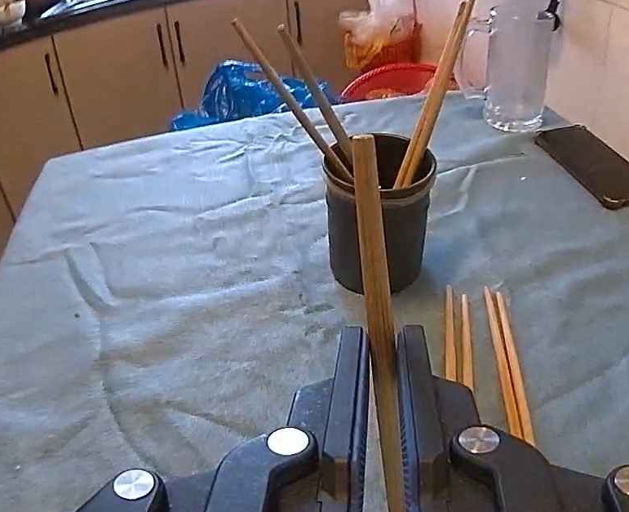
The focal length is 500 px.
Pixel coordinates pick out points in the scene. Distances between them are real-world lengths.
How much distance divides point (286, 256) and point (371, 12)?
102.8 cm

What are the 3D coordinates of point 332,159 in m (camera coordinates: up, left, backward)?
(0.067, -0.012, -0.346)

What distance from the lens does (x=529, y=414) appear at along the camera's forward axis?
0.287 metres

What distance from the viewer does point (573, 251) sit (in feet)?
1.330

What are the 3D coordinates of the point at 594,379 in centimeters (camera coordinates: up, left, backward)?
(-9.0, -18.9, -30.1)

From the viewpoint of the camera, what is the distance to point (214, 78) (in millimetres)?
1018

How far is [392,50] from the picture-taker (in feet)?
4.180

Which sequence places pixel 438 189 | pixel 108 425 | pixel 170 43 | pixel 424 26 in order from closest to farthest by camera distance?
pixel 108 425, pixel 438 189, pixel 424 26, pixel 170 43

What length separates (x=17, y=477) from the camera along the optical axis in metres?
0.273

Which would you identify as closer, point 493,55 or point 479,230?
point 479,230

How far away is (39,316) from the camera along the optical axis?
393 mm

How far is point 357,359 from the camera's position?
0.109 metres

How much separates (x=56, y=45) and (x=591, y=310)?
1528 mm

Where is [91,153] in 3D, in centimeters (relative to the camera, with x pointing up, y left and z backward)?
(13.2, 30.8, -62.9)

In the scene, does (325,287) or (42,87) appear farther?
(42,87)

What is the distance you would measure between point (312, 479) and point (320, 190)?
1.455 ft

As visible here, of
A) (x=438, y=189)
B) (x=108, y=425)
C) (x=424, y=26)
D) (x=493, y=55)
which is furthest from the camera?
(x=424, y=26)

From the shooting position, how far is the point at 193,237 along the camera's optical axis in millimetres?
467

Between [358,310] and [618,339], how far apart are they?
0.201 meters

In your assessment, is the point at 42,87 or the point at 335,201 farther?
the point at 42,87

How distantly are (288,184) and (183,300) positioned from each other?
0.605ft

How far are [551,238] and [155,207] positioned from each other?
15.65 inches

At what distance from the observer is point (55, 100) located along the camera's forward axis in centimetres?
138.3
